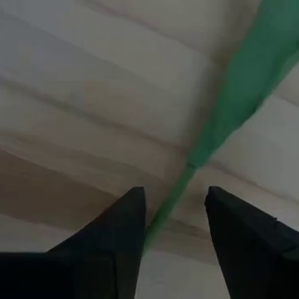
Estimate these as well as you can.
Operator: How far apart sideways are the gripper tips and the green stem at (204, 150), and in what direction?
Robot: Maybe 1 centimetre right.
Operator: As viewed from the wrist camera, by how much is the green stem at (204, 150) above or below the gripper's line?
Robot: A correction of 2 centimetres up.
Operator: What distance is the green stem at (204, 150) from the camera at?
Robot: That's 11 centimetres.
